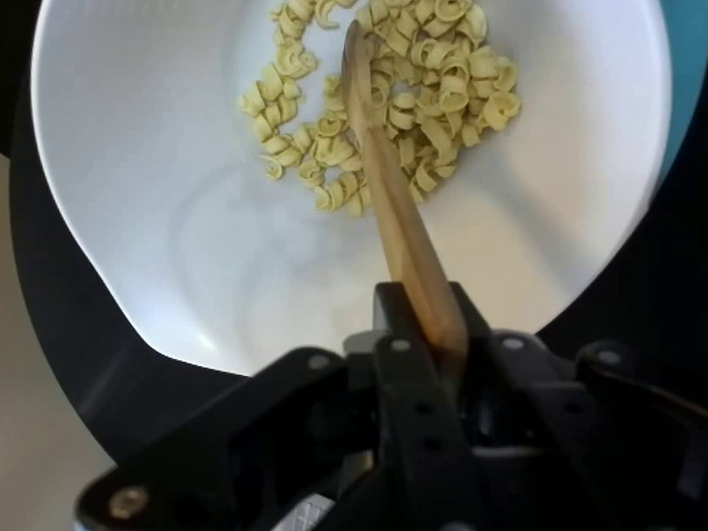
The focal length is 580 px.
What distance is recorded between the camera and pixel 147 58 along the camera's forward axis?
330 millimetres

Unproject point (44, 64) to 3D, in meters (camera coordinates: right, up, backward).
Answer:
(-0.142, 0.092, -0.261)

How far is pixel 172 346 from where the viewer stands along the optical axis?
13.98 inches

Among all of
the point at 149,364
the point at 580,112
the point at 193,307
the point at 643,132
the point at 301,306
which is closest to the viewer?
the point at 643,132

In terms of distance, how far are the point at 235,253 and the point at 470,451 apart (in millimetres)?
325

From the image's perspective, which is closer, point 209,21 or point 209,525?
point 209,525

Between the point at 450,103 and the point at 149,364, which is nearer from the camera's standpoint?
the point at 450,103

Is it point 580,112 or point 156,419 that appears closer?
point 580,112

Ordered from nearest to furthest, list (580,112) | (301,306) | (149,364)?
(580,112) → (301,306) → (149,364)

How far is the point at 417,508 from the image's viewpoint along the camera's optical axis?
2.90 inches

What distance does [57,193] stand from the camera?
11.68 inches

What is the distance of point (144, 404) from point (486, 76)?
492 millimetres

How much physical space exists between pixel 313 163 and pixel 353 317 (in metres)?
0.116

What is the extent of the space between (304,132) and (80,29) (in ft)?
0.558

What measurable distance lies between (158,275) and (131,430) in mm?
385

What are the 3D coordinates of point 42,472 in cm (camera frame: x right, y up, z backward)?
(-43.0, -28.7, -78.1)

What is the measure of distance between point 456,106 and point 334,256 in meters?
0.135

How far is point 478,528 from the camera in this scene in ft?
0.232

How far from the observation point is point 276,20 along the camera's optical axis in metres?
0.381

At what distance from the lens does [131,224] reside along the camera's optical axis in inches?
13.28

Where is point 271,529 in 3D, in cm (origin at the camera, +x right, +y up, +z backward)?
(-1.5, -4.8, -10.5)

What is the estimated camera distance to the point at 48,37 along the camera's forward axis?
10.12 inches

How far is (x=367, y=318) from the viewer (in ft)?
1.287
